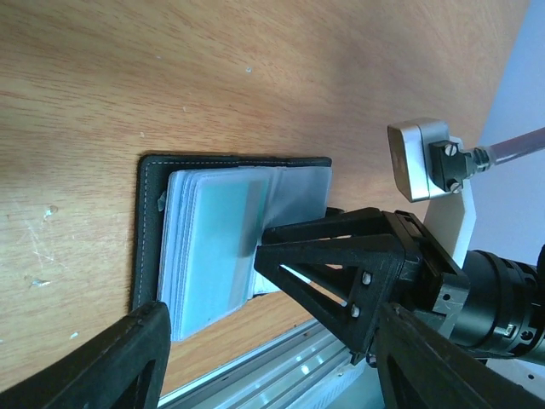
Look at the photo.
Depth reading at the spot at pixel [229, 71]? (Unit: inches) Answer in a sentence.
The camera is 6.5 inches from the spot at pixel [229, 71].
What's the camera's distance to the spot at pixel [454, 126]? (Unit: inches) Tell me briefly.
Approximately 19.5 inches.
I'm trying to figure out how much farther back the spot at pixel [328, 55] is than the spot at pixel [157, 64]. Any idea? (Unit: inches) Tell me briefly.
Approximately 3.2 inches.
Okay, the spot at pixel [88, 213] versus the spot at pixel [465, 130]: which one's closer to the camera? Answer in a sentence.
It's the spot at pixel [88, 213].
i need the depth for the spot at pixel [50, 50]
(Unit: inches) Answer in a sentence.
The spot at pixel [50, 50] sits about 4.3 inches away.
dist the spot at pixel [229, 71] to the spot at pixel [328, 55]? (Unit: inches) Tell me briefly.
Around 3.4 inches, point to point.
